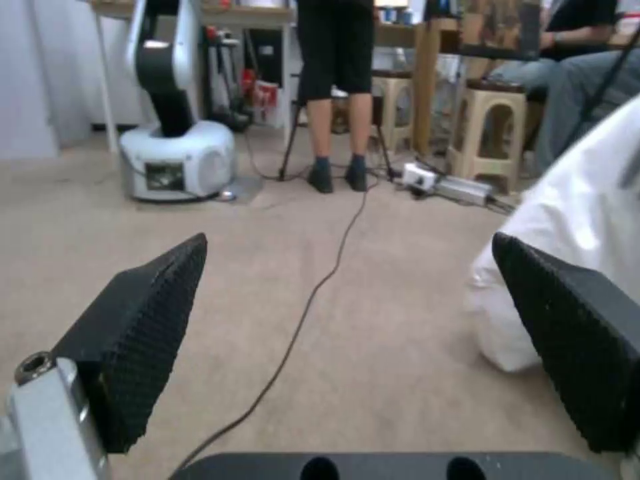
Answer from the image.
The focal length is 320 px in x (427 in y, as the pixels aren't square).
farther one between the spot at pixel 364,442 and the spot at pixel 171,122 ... spot at pixel 171,122
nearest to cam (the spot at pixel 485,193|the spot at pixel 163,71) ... spot at pixel 163,71
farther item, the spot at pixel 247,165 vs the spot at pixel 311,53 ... spot at pixel 247,165
